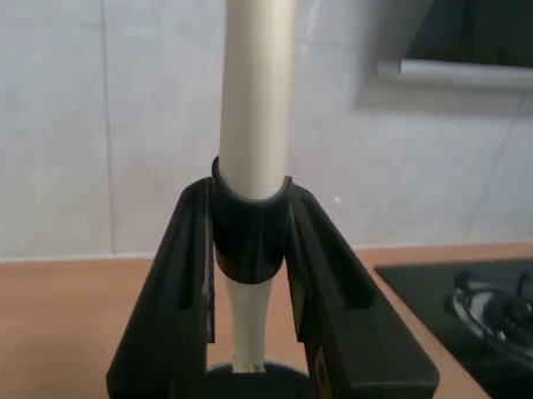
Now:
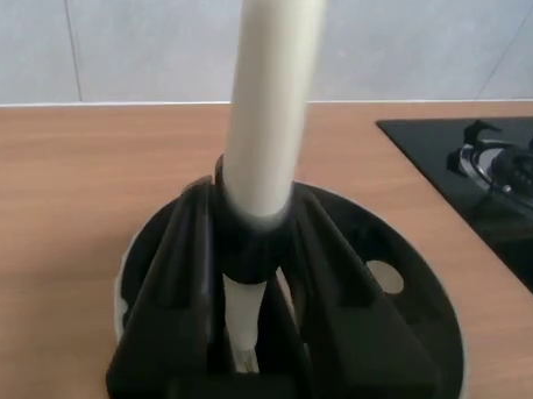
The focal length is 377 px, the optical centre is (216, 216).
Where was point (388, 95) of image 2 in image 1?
[383, 240]
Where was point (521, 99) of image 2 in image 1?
[505, 240]
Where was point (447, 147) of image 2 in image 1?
[440, 291]
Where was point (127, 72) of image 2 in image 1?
[154, 227]
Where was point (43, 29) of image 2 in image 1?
[88, 197]
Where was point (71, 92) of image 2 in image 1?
[105, 244]
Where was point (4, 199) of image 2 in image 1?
[44, 353]
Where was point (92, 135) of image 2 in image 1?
[122, 286]
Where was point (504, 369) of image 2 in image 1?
out of view
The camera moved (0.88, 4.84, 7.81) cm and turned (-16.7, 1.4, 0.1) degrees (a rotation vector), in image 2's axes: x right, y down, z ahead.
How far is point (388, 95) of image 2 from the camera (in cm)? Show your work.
In image 1: (383, 240)
Lens distortion: small
With the camera's turn undone = (383, 240) rotated by (16.7, -1.4, -0.1) degrees = (376, 129)
Parallax in y = 129 - 95 = 34 px
Pixels from centre = 129 - 216 = -87 px
Depth = (focal length · move down - pixels from centre · move ahead) / parallax = (377 · 4.84 - (-87) · 7.81) / 34 = (1824.68 - (-679.47)) / 34 = 2504.15 / 34 = 73.7 cm
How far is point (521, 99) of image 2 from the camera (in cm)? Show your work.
In image 1: (505, 240)
Lens distortion: too large to triangulate
Depth ≈ 74.4 cm
